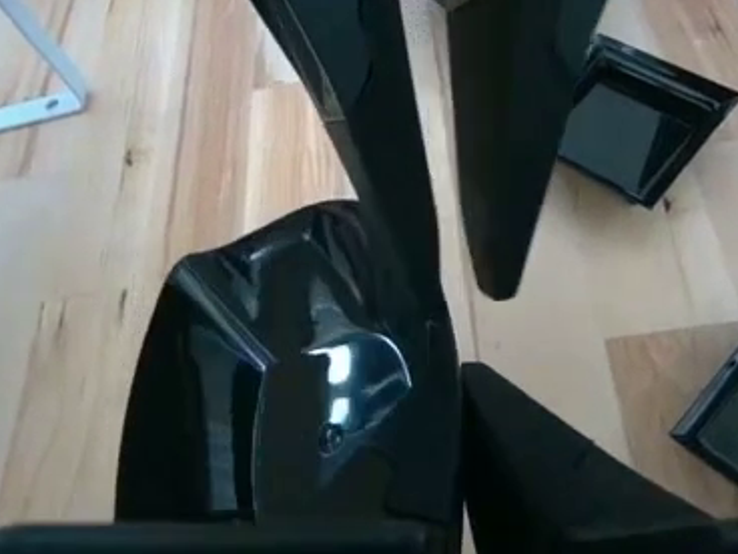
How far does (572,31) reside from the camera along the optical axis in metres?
0.095

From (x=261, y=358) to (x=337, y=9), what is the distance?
76 millimetres

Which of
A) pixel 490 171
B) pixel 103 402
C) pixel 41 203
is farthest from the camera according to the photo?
pixel 41 203

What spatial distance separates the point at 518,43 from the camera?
0.094 m

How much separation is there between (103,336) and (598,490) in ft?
0.773

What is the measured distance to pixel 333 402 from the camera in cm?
12.9

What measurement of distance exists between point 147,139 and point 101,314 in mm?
90

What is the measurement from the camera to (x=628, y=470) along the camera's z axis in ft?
0.222

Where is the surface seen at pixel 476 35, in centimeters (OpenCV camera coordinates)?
(1.7, -3.9, 10.4)

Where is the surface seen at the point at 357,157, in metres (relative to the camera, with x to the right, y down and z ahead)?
(-0.002, -0.018, 0.097)

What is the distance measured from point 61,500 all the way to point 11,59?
0.829 ft

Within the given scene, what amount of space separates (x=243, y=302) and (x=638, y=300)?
0.142 metres

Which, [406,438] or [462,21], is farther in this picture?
[462,21]

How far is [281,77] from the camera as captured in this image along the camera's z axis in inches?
12.21

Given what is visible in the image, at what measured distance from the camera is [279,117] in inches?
11.73

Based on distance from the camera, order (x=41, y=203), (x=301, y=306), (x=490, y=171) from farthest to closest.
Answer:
1. (x=41, y=203)
2. (x=301, y=306)
3. (x=490, y=171)

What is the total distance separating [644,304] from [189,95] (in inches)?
8.99

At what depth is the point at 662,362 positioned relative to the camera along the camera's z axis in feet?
0.680

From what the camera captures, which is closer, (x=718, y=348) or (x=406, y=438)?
(x=406, y=438)

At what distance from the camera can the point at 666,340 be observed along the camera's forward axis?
0.210 m

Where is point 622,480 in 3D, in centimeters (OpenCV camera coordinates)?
(2.6, 2.1, 6.5)

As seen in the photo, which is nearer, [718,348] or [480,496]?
[480,496]

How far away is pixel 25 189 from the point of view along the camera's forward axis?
311mm
